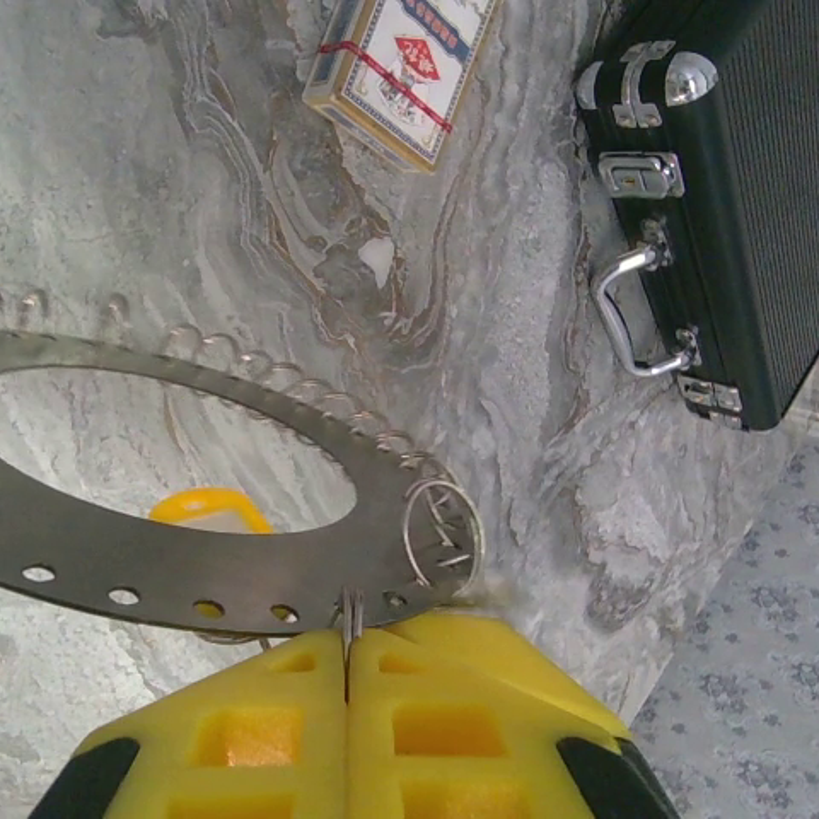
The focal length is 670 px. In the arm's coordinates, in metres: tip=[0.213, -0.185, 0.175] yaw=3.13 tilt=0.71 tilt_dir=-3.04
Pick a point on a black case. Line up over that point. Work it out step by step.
Black case: pixel (743, 92)
Spot straight below the gripper: (6, 382)
Error right in the picture ≈ 0.313 m
Error up in the picture ≈ 0.090 m
Picture right, in the arm's axes = (cos(yaw), sin(yaw)) = (cos(3.13), sin(3.13)) = (-1.000, 0.012)
Picture up, in the arm's axes = (-sin(yaw), cos(yaw)) = (-0.012, -1.000)
Move = error right * picture right + error up * picture up = 0.313 * (-1.000, 0.012) + 0.090 * (-0.012, -1.000) = (-0.314, -0.086) m
Goal = tip + move = (0.213, -0.185) + (-0.314, -0.086) = (-0.101, -0.271) m
Distance to move = sqrt((-0.314)^2 + (-0.086)^2) = 0.326 m
Lined up before moving (within 0.02 m)? 0.326 >= 0.02, so no
